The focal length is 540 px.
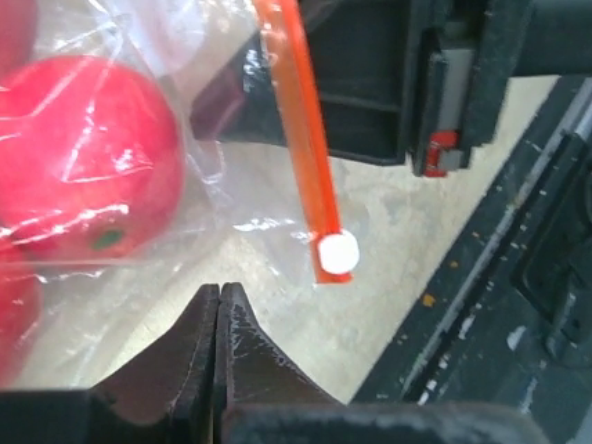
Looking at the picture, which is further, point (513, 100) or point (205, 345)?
point (513, 100)

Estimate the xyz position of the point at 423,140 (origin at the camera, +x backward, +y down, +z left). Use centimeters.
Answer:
(-17.3, -2.6, -4.0)

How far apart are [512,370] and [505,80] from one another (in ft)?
0.813

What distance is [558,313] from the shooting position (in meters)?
0.367

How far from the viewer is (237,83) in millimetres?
184

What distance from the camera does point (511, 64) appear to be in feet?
0.492

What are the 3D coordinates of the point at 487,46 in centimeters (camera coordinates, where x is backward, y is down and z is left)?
(-14.5, -4.7, -5.1)

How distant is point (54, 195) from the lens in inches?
6.61

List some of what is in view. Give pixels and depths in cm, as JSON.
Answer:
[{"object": "red round fruits", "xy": [76, 165], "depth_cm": 17.0}]

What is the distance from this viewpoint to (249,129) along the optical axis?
0.634ft

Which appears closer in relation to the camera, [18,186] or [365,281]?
[18,186]

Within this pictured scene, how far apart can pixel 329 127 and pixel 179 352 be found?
0.400 ft

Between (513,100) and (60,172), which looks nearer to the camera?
(60,172)

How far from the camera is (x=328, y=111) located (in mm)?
195

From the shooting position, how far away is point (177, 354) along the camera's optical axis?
9.2cm

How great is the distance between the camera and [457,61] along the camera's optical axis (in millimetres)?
152

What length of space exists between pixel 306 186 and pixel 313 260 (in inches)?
1.27

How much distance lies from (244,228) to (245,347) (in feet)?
0.591
